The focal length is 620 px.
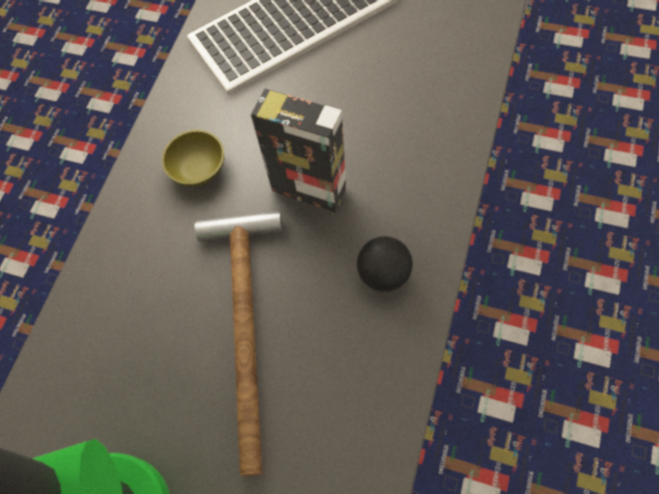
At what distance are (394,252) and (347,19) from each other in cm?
41.4

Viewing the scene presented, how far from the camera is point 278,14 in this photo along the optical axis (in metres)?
0.94

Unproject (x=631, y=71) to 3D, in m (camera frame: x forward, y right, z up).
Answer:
(1.934, 0.920, 0.537)

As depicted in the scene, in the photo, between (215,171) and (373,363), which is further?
(215,171)

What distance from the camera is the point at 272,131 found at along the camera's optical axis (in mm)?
688

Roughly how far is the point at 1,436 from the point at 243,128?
0.51m

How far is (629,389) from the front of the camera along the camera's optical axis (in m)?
1.55

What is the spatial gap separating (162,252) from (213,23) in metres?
0.38

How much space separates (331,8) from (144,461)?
0.69m

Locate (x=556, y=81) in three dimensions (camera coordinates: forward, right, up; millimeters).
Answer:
(1934, 695, 508)

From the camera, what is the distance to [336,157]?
0.72 m

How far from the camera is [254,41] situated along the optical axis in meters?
0.92

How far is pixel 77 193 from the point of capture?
6.111 feet

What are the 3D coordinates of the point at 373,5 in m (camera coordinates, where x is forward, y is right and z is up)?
(0.939, 0.065, 0.366)

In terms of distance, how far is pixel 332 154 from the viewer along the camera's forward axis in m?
0.69

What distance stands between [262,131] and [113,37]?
168.4 cm

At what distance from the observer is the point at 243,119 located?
883 mm

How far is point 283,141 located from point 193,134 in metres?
0.20

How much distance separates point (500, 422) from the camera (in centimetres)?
152.9
